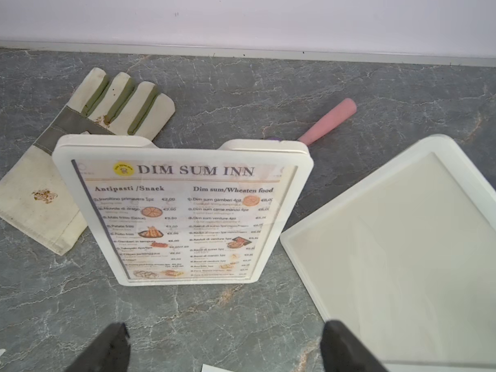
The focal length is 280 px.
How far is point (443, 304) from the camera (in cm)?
21.9
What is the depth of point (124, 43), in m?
0.48
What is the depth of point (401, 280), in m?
0.25
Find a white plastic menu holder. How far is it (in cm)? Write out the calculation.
Location: (187, 212)
Edges: (80, 209), (288, 215)
Size in the image = √((288 − 80)² + (215 − 209)²) = 208 px
Actual size ≈ 16.6 cm
Depth = focal length × actual size ÷ size in the image = 280 × 16.6 ÷ 208 = 22.3 cm
